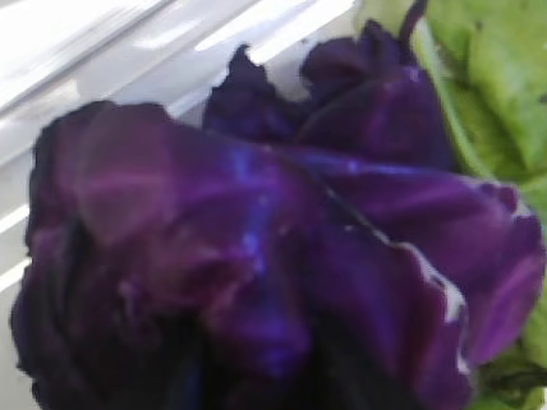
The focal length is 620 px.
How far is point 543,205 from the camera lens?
13.6 cm

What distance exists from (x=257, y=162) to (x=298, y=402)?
1.52 inches

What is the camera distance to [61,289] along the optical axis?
10.5cm

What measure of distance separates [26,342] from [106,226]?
31 mm

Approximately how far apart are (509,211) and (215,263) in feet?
0.182

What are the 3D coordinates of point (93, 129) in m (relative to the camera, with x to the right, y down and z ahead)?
(-0.030, -0.013, 0.104)

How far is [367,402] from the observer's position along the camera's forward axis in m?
0.084

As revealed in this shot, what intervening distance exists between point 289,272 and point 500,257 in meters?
0.043

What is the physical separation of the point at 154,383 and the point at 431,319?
4.6cm

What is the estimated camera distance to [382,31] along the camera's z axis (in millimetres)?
110

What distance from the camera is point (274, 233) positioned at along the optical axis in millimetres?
98

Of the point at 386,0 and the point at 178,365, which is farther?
the point at 386,0

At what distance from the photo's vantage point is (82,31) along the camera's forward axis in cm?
13.0

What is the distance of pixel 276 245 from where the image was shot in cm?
9.8

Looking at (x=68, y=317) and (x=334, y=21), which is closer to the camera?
(x=68, y=317)

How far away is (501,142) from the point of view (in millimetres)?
137

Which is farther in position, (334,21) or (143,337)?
(334,21)

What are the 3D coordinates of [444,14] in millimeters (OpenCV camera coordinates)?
(35, -39, 130)

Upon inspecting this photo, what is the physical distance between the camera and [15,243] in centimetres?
13.5

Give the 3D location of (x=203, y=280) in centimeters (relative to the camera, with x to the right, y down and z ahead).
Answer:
(-1.1, 1.1, 9.4)
